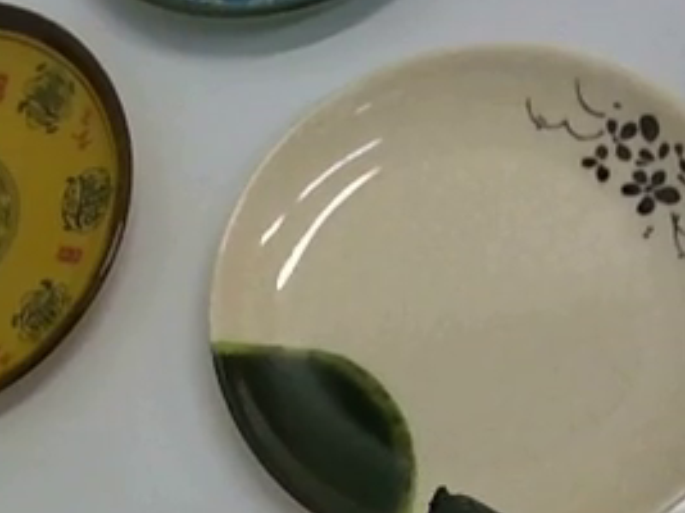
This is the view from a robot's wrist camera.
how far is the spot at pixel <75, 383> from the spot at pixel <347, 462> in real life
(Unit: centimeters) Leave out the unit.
9

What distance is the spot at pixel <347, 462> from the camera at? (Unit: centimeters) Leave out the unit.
28

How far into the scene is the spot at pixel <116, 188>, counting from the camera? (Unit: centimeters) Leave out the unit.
32

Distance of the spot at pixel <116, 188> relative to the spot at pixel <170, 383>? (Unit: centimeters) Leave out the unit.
6

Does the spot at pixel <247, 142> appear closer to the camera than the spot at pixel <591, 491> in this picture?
No

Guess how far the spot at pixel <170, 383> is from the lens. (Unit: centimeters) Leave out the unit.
31

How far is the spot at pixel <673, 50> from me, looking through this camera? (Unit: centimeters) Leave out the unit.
32

